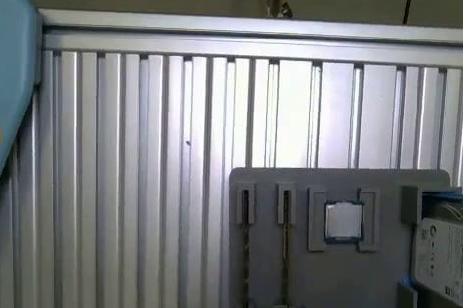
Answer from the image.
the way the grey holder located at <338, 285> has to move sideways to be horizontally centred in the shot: left.
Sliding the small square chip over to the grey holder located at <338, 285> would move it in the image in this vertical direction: down.
